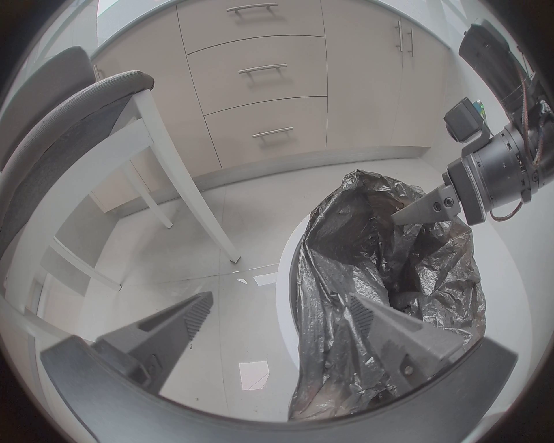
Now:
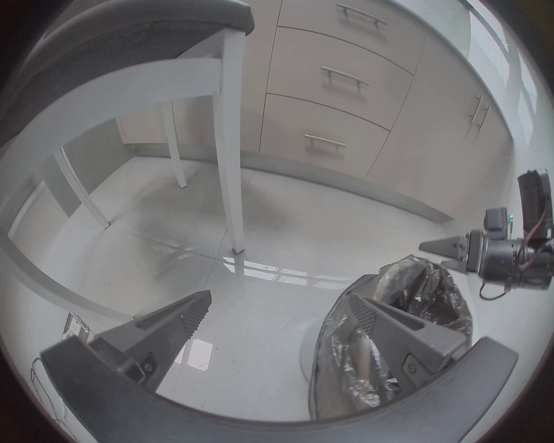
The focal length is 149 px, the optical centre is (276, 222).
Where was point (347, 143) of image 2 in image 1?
[293, 125]
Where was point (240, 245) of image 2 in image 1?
[234, 255]
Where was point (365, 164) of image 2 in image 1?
[319, 136]
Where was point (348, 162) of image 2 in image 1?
[303, 141]
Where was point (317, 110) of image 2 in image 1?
[253, 109]
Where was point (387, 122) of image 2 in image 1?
[320, 89]
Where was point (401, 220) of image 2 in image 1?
[378, 170]
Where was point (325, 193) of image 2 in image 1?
[297, 178]
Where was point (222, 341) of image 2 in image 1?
[250, 342]
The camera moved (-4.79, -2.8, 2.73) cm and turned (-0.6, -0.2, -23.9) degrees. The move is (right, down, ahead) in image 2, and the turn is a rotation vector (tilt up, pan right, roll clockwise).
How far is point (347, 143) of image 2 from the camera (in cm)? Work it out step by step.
In image 1: (293, 125)
Lens distortion: too large to triangulate
Depth ≈ 48.0 cm
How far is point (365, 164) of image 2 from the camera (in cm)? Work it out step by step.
In image 1: (319, 136)
Lens distortion: too large to triangulate
Depth ≈ 52.2 cm
